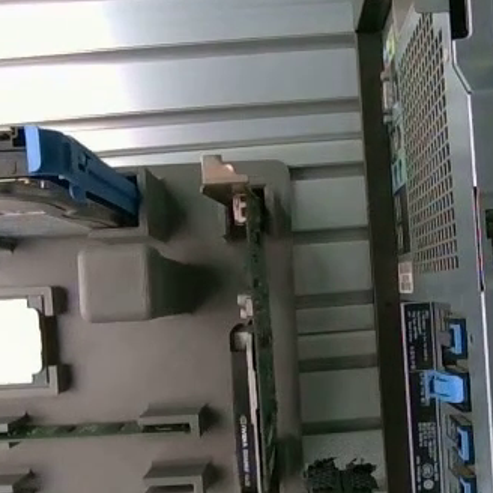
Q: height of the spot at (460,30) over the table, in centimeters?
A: approximately 14 centimeters
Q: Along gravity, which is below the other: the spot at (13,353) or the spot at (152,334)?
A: the spot at (152,334)
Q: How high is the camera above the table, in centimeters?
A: approximately 36 centimeters
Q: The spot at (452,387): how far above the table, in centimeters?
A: approximately 13 centimeters
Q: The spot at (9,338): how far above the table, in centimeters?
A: approximately 2 centimeters
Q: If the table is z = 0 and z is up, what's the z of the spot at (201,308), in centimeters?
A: approximately 0 centimeters
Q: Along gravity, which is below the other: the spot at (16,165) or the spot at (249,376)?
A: the spot at (249,376)
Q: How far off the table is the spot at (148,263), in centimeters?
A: approximately 14 centimeters
